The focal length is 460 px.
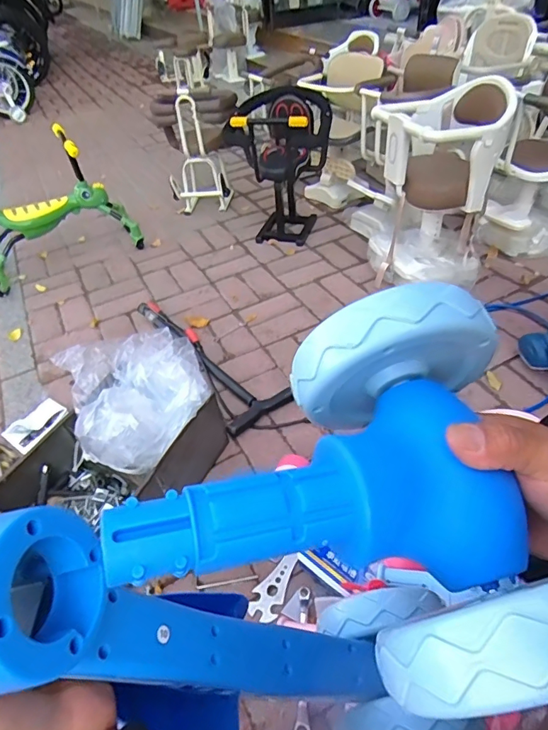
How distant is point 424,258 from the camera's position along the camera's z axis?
53.89 inches

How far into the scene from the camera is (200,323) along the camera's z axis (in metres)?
1.39

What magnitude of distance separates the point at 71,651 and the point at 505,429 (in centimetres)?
25.2

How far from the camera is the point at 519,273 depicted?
145.6 cm

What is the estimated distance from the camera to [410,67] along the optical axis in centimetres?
156.1

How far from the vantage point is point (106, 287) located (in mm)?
1569

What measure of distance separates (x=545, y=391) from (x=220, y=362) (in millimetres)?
823

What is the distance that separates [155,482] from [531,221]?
1.40 metres

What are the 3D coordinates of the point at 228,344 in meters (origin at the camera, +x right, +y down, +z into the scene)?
(-0.130, -0.059, 1.326)

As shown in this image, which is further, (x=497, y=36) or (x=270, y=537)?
(x=497, y=36)

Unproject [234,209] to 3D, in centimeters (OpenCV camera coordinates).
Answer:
(-16.8, -65.2, 193.6)

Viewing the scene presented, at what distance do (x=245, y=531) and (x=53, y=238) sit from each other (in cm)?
189.8

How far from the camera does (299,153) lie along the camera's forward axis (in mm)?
1565

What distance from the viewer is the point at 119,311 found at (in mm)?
1467

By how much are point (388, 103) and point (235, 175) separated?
0.96 m

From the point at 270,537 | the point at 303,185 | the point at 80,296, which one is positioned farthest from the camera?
the point at 303,185

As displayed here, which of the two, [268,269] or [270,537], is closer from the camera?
[270,537]

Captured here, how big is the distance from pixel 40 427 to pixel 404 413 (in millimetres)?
1066

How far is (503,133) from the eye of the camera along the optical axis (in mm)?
1153

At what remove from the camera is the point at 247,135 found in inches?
57.40

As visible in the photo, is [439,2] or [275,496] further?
[439,2]

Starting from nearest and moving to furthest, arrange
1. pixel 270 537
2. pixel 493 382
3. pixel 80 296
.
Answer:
pixel 270 537 → pixel 493 382 → pixel 80 296

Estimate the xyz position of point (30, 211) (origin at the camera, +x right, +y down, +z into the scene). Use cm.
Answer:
(-81.4, -51.5, 154.0)
